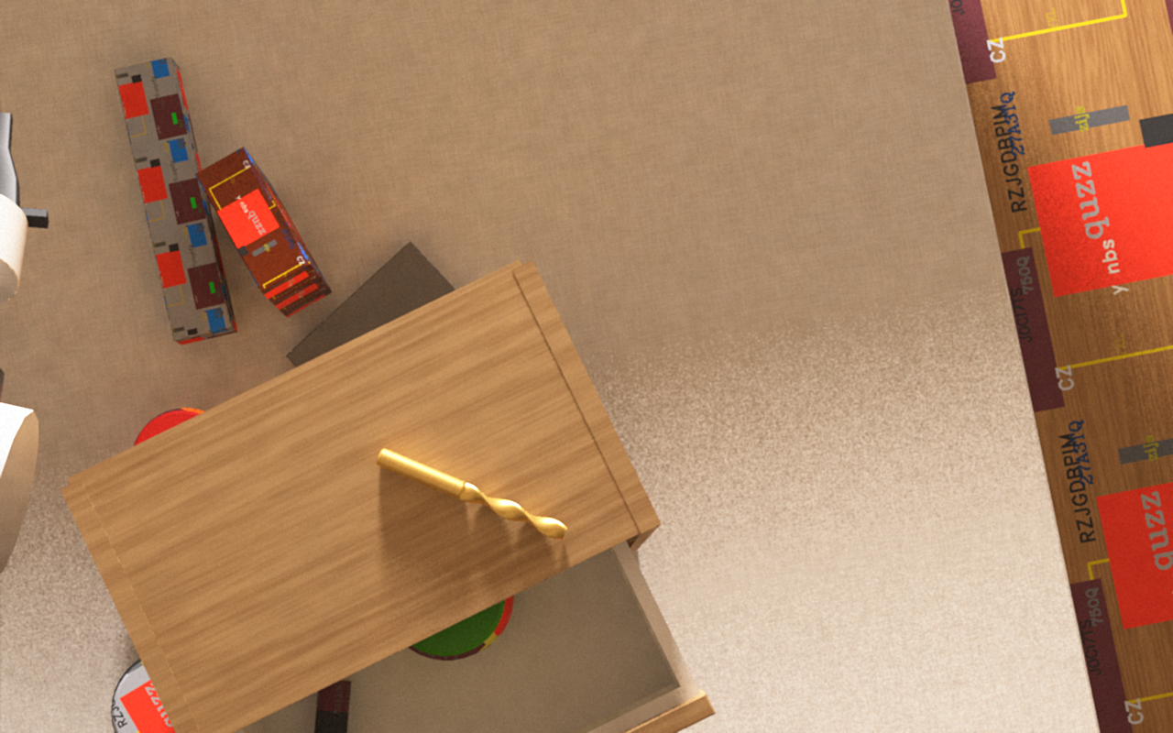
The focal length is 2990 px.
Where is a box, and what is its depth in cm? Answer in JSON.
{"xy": [263, 233], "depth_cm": 206.5}
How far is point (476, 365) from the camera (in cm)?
157.5
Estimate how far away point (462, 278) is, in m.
2.249
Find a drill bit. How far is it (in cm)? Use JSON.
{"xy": [465, 492], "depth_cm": 156.3}
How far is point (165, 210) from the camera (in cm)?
221.1
